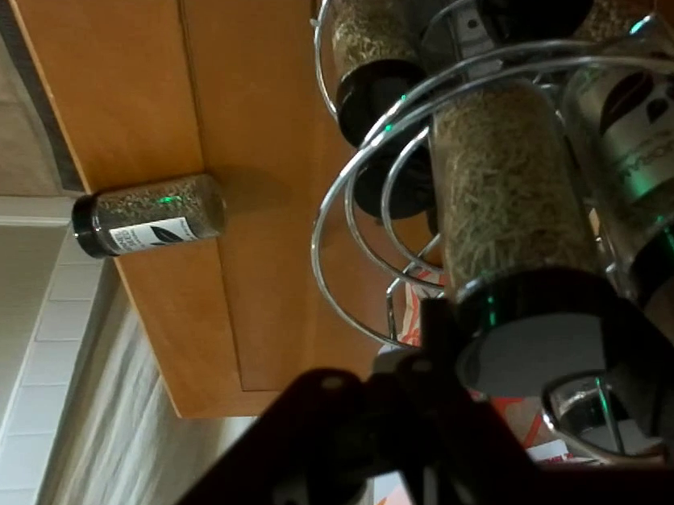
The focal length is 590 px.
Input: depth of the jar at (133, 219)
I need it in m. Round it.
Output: ~0.40 meters
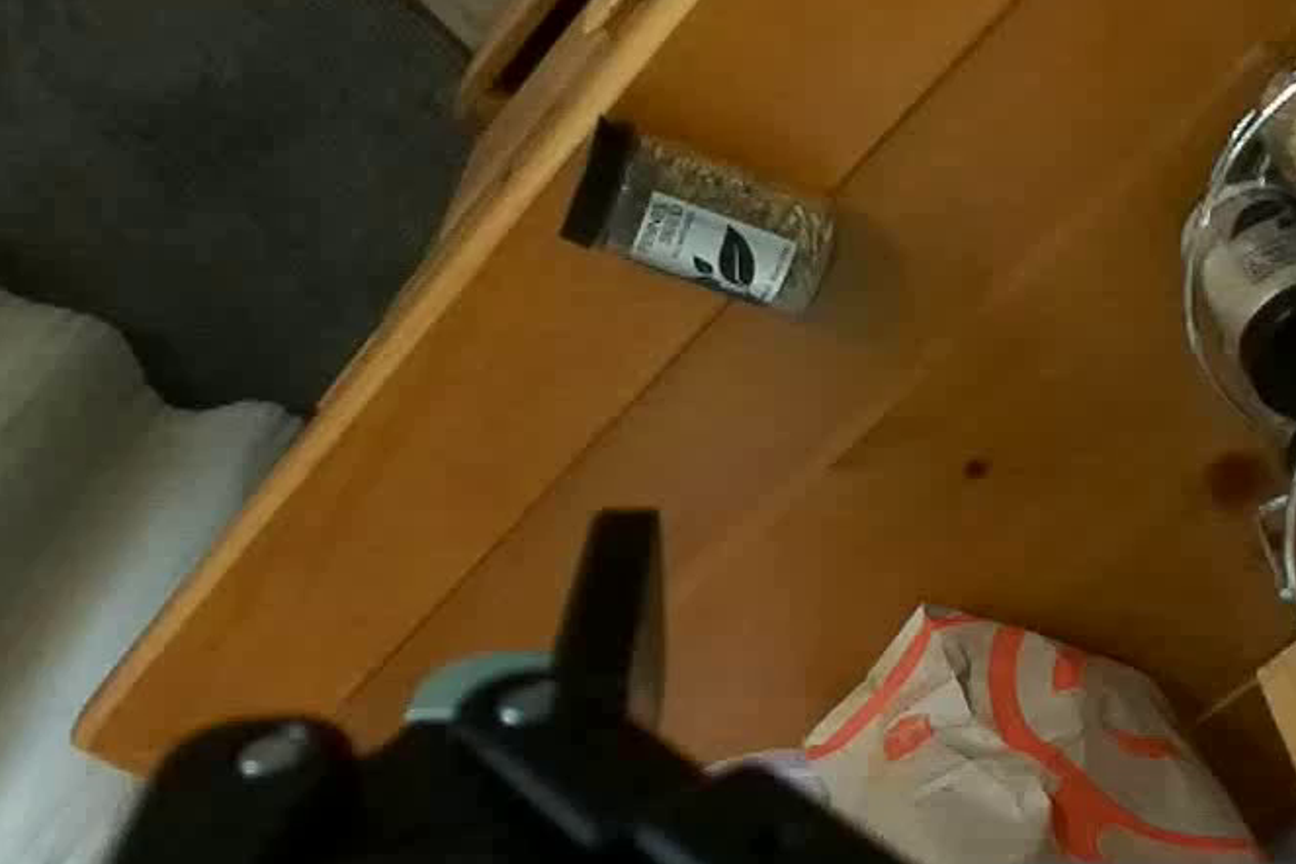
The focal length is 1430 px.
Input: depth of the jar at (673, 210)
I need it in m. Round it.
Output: ~0.48 meters
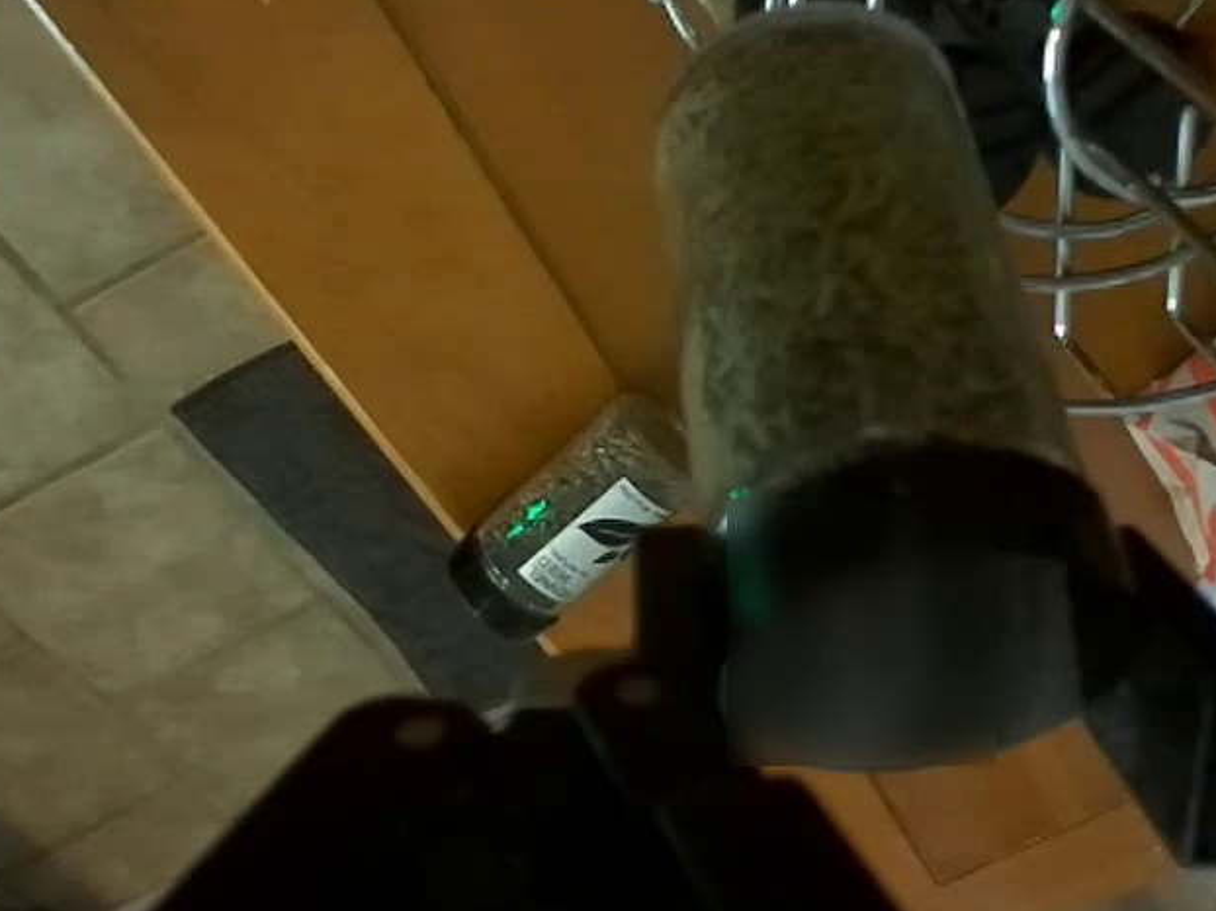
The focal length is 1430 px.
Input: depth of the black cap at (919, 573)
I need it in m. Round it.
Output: ~0.14 meters
